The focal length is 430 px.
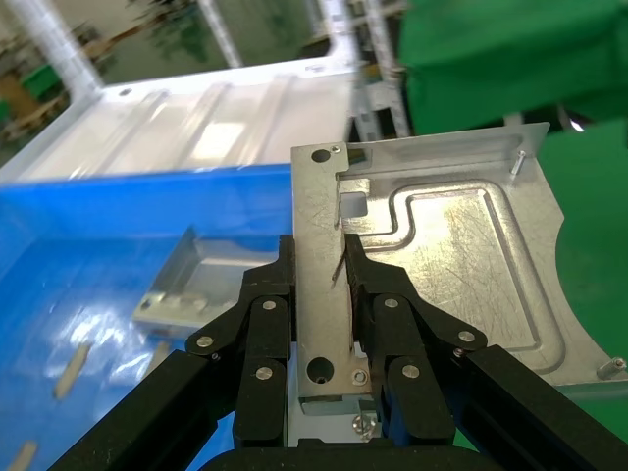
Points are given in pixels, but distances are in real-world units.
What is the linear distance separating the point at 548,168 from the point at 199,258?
2.022 ft

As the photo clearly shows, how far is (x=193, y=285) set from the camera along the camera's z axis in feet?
1.183

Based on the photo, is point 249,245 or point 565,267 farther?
point 565,267

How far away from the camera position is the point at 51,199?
16.13 inches

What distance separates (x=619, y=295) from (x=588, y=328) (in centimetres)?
6.1

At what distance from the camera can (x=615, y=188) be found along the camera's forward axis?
0.651 m

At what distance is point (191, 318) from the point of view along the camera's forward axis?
1.038 ft

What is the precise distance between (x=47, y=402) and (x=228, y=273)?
6.43 inches

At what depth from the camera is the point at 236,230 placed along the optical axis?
15.52 inches

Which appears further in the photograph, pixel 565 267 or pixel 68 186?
pixel 565 267

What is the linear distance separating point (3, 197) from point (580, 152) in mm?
826

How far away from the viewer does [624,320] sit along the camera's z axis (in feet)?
1.660

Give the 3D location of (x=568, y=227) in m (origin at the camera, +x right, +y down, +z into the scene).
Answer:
(0.364, -0.012, 0.629)

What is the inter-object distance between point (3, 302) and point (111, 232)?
115 mm

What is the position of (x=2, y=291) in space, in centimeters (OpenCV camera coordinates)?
(-29.8, 5.4, 38.8)

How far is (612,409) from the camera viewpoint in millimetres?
444

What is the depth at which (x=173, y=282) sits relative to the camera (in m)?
0.358

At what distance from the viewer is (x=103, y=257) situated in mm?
404

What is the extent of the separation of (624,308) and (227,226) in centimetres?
47.1

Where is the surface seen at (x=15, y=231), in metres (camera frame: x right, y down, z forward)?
(-0.307, -0.005, 0.419)
